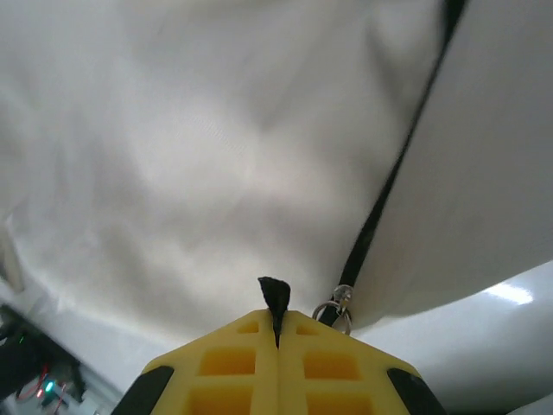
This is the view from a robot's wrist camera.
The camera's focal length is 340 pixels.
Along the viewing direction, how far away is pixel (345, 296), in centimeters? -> Looks like 13.7cm.
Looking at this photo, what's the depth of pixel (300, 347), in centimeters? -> Close to 7.1cm.
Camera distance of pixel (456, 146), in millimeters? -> Depth: 100mm.
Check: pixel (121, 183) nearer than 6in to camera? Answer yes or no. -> No
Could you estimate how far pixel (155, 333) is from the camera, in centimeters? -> 26.0cm, roughly.
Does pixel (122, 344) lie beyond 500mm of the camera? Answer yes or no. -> No
